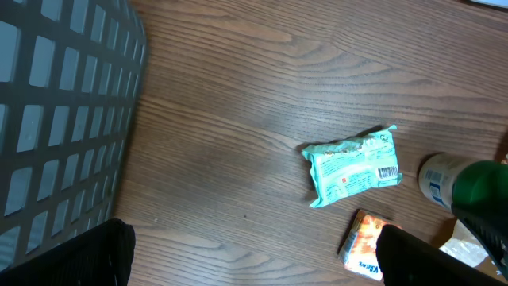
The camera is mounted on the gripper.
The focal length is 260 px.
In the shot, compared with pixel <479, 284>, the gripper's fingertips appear higher.
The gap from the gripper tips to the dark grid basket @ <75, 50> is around 0.158 metres.
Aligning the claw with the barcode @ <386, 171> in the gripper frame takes 0.164 metres right and 0.099 metres down.
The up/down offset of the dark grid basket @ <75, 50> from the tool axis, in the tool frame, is 0.054 metres up.
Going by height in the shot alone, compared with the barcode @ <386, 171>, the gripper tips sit lower.
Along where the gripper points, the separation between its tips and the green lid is 0.139 metres.
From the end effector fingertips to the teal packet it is 0.248 metres.
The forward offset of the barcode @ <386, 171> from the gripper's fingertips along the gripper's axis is 0.200 metres.
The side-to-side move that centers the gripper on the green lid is 0.225 metres right.
